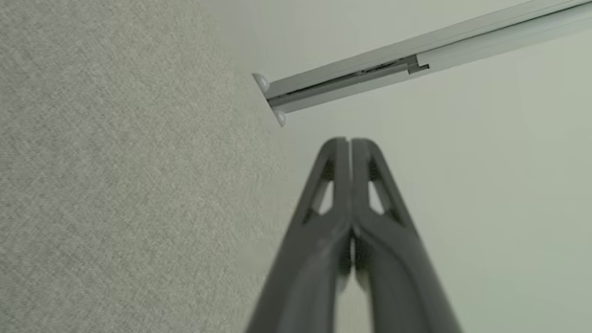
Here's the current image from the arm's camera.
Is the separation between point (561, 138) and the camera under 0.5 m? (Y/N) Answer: N
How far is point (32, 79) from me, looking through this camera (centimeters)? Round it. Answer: 20
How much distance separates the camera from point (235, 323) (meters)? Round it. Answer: 0.29
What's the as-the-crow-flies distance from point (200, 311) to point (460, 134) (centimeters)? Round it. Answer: 65
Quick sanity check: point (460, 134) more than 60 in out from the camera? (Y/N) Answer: N
